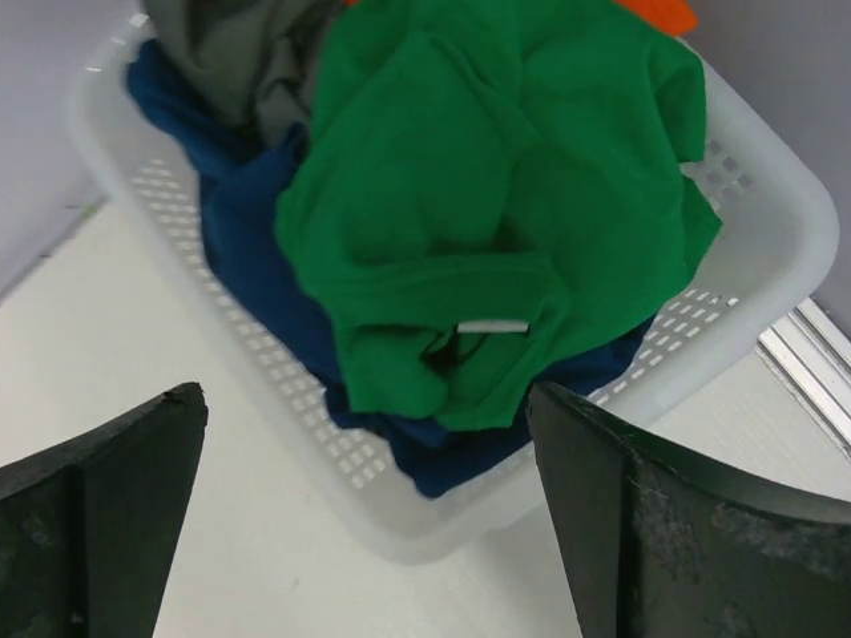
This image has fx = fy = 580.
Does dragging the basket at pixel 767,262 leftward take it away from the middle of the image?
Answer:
no
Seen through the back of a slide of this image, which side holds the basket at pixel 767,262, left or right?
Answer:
left
